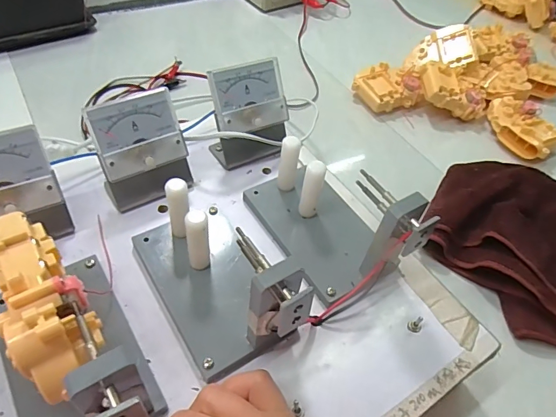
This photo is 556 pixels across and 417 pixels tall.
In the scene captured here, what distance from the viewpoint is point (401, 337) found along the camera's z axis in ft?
0.949

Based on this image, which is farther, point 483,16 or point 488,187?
point 483,16

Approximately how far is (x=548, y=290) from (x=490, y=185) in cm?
11.6

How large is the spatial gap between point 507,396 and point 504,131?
0.331 metres

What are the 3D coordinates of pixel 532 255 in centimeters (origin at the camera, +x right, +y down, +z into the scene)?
(22.8, 4.2, 37.6)

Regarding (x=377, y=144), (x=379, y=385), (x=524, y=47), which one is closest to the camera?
(x=379, y=385)

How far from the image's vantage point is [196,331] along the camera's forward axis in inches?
10.58

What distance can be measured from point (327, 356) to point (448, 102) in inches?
15.73

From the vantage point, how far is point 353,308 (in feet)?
0.973

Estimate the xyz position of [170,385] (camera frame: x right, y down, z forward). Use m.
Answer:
(-0.065, 0.107, 0.253)

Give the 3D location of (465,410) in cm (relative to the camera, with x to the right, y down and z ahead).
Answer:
(14.7, 15.8, 32.7)

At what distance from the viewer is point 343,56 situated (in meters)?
0.657

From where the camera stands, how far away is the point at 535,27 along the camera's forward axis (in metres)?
0.759

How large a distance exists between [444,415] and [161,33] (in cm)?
62.5

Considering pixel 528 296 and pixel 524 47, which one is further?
pixel 524 47

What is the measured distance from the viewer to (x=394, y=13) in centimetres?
74.9

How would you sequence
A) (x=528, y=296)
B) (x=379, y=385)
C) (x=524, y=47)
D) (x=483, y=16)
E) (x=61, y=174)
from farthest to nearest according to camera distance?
(x=483, y=16) > (x=524, y=47) > (x=528, y=296) > (x=61, y=174) > (x=379, y=385)

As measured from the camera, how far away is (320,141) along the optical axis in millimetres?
521

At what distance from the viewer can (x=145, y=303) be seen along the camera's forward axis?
0.283 metres

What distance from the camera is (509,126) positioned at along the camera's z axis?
1.717 ft

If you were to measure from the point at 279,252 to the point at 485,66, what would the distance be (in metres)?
0.491

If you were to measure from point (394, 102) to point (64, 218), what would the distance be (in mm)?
421
